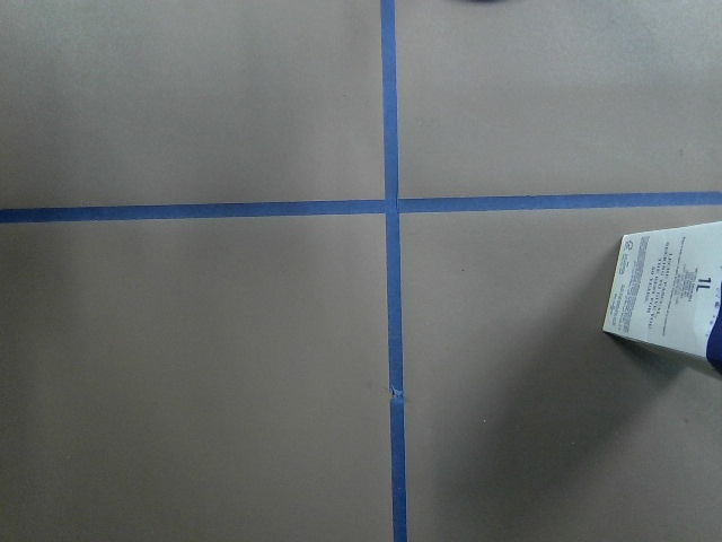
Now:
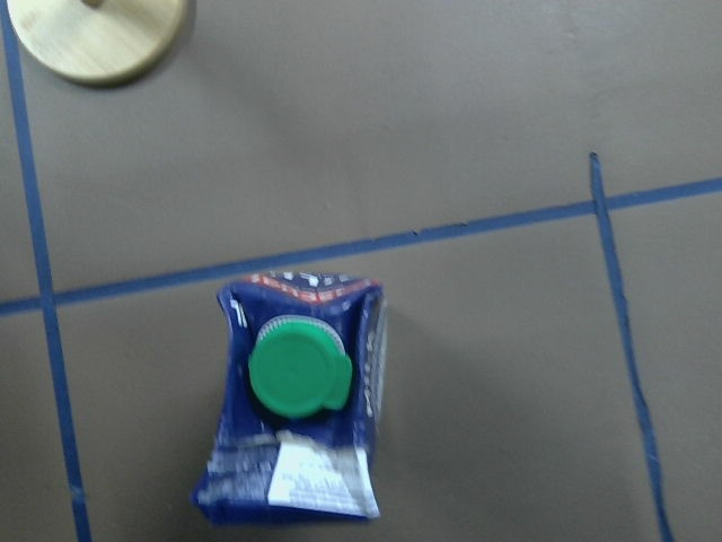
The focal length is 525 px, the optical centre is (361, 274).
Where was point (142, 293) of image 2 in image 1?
[486, 211]
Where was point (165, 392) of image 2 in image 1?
[495, 311]
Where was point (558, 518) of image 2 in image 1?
out of view
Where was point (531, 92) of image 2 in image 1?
out of view
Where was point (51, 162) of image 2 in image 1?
[413, 66]
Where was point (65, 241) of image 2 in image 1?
[417, 148]
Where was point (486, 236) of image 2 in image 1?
out of view
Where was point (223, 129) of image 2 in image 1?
[590, 58]
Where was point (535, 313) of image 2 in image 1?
out of view
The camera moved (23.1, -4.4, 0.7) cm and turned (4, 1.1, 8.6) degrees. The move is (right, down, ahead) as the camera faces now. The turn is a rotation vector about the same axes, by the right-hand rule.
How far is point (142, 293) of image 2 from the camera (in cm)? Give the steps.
In image 1: (486, 211)
Lens distortion: small
Without the rotation = (486, 211) rotated by (-4, -1.1, -8.6) degrees = (467, 231)
Parallax in x = 467 - 142 = 325 px
Pixels from centre = 467 - 361 = 106 px
Depth = (focal length * move right - pixels from centre * move ahead) / parallax = (525 * 23.1 - 106 * 0.7) / 325 = (12127.5 - 74.2) / 325 = 12053.3 / 325 = 37.1 cm
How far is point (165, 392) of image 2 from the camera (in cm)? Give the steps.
In image 1: (495, 311)
Lens distortion: small
Without the rotation = (495, 311) rotated by (-4, -1.1, -8.6) degrees = (492, 328)
Parallax in x = 492 - 165 = 327 px
Pixels from centre = 492 - 361 = 131 px
Depth = (focal length * move right - pixels from centre * move ahead) / parallax = (525 * 23.1 - 131 * 0.7) / 327 = (12127.5 - 91.7) / 327 = 12035.8 / 327 = 36.8 cm
